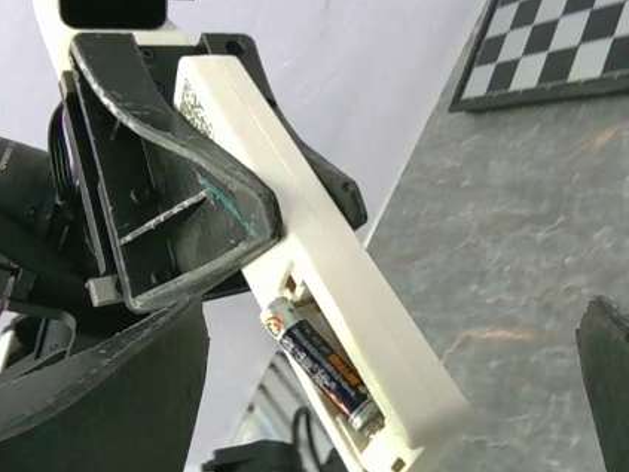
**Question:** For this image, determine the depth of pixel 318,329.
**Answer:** 0.176 m

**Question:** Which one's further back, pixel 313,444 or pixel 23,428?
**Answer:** pixel 313,444

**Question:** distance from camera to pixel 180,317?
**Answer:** 0.135 m

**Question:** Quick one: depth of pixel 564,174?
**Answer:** 0.509 m

